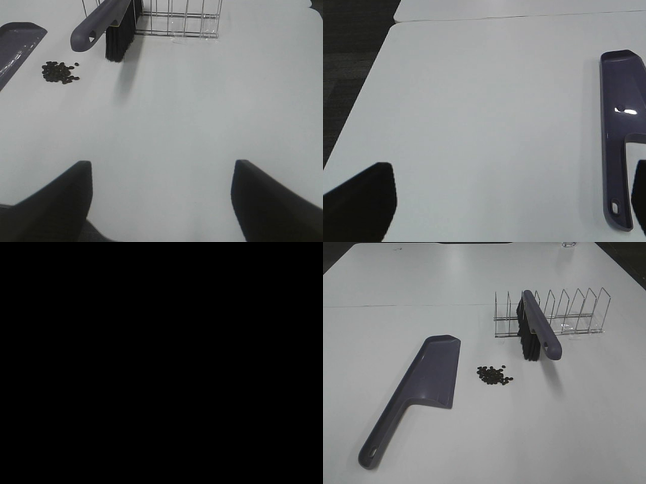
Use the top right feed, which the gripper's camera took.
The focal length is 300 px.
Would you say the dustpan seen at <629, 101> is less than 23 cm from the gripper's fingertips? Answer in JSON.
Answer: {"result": false}
